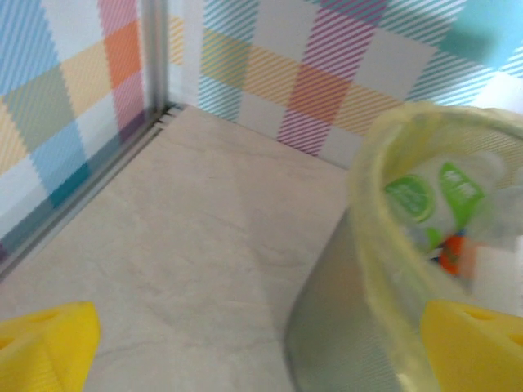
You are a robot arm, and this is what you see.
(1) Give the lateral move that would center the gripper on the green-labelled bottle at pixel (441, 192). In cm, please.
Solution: Right 13.7 cm
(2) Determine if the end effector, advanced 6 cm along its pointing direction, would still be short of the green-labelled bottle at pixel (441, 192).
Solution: Yes
